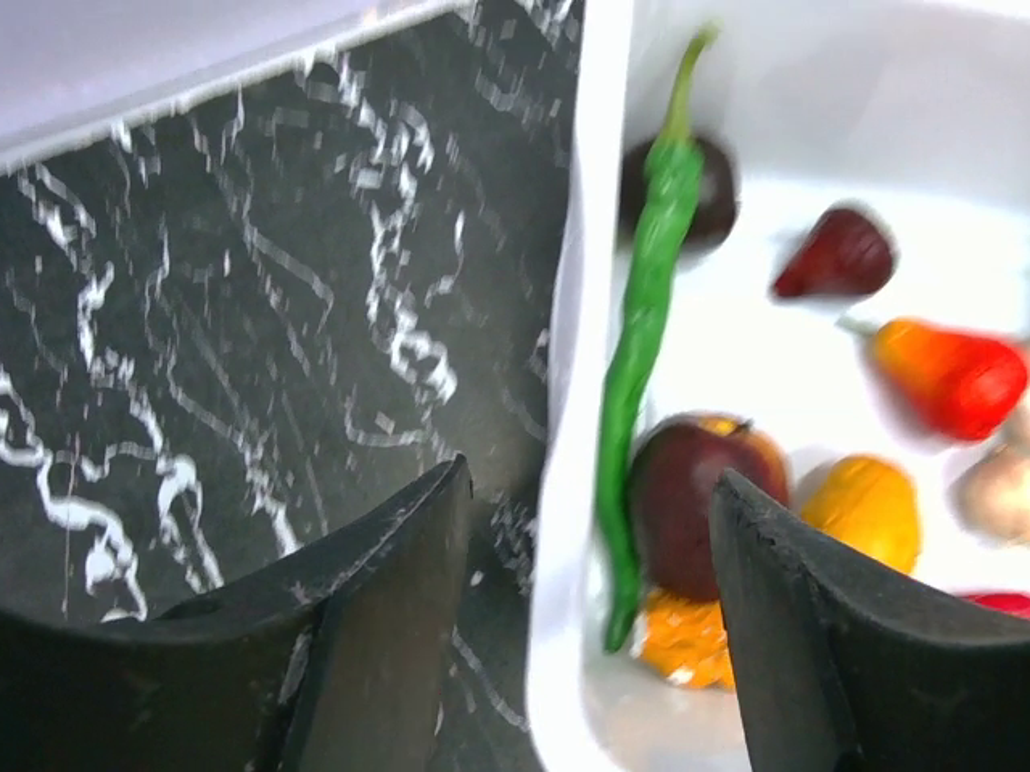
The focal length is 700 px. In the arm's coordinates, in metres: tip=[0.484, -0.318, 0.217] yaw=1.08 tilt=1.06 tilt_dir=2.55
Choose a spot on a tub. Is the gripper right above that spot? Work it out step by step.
Tub: pixel (580, 242)
Spot straight below the gripper: (555, 490)
Offset right in the image ≈ 0.007 m
Offset up in the image ≈ 0.080 m
Image right, in the arm's axes = (cos(yaw), sin(yaw)) = (cos(1.08), sin(1.08)) = (0.471, 0.882)
Image up, in the arm's axes = (-sin(yaw), cos(yaw)) = (-0.882, 0.471)
Move = offset right × image right + offset up × image up = 0.007 × (0.471, 0.882) + 0.080 × (-0.882, 0.471) = (-0.067, 0.044) m
New position = tip + move = (0.484, -0.318) + (-0.067, 0.044) = (0.417, -0.274) m
Length of the move = √((-0.067)² + 0.044²) = 0.080 m
Lined up (within 0.02 m)? 0.080 ≥ 0.02, so no
